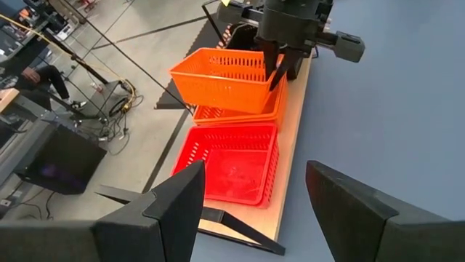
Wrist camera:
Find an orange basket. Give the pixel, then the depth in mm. (243, 116), 350 mm
